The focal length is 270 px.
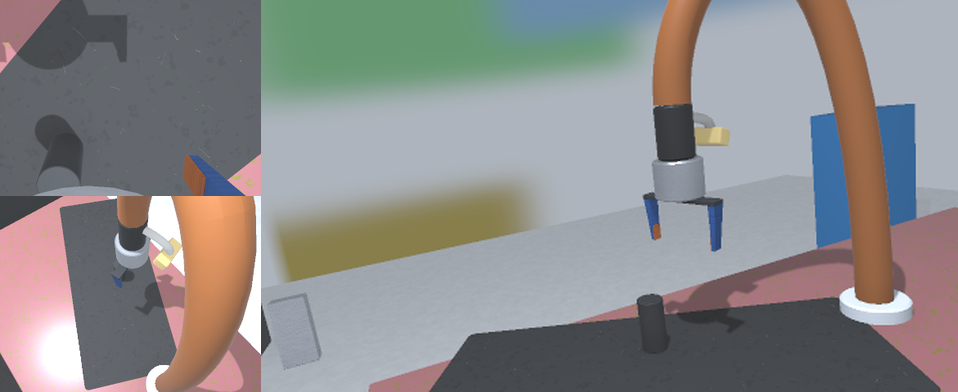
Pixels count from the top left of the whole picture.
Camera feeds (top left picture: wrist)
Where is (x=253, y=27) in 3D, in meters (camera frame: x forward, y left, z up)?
(0.269, -0.108, 0.063)

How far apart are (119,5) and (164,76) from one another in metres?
0.08

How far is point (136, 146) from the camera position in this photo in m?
0.28

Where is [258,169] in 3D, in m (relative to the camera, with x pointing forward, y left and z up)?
(0.308, -0.131, -0.076)

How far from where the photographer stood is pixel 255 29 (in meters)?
0.27

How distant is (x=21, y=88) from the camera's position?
252 millimetres

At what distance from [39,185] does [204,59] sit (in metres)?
0.19

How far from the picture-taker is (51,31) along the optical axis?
0.24 m

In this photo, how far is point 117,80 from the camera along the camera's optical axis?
0.865 feet

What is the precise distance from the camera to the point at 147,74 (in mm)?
266

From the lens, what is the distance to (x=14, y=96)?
0.25 m

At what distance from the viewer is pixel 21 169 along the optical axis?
0.896ft
